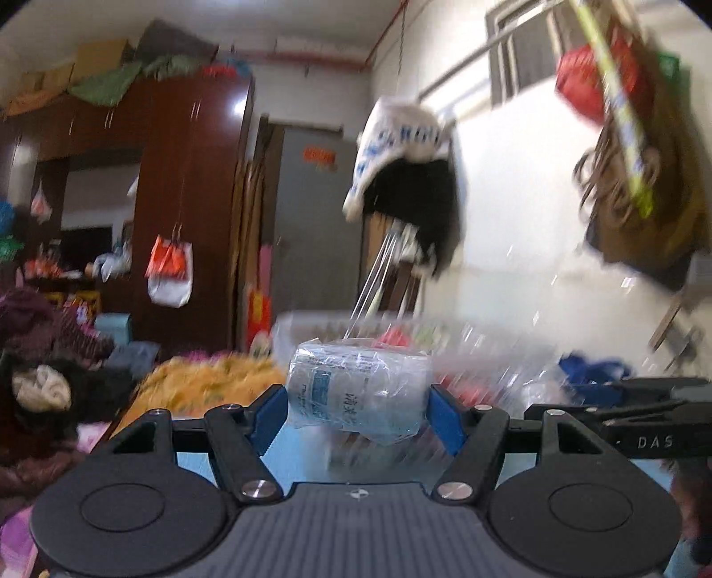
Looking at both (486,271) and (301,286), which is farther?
(301,286)

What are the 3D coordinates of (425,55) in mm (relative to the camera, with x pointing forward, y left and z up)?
(1593, -439, 1653)

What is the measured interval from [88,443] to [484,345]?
0.978 m

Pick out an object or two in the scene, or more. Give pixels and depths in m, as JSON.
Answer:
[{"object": "wrapped roll", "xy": [358, 391], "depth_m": 0.135}]

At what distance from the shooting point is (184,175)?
6.678 ft

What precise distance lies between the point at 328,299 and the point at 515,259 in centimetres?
195.9

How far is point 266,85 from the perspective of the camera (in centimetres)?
250.4

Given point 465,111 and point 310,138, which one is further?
point 310,138

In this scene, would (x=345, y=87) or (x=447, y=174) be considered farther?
(x=345, y=87)

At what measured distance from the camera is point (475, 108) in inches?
47.34

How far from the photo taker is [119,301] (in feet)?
6.673

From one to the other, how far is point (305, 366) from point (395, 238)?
1845 mm

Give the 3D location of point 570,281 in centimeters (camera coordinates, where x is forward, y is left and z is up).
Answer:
(80.6, -61.2, 9.7)

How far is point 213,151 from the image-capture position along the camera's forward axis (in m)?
2.064

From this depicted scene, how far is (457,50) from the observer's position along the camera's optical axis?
1.269 m

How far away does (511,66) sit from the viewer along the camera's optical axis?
102.0 centimetres

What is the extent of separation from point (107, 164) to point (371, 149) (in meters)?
2.483

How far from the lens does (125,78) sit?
1.642 meters
